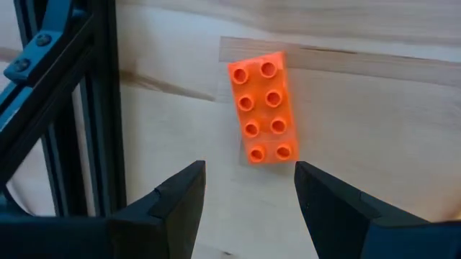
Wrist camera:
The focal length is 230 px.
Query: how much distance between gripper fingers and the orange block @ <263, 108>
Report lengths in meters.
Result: It measures 0.042 metres.
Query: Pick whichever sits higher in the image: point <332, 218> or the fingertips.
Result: The fingertips are higher in the image.
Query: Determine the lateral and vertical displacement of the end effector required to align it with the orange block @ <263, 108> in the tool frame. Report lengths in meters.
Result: You'd move 0.008 metres to the right and 0.022 metres up.
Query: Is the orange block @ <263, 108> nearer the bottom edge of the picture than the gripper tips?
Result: No.
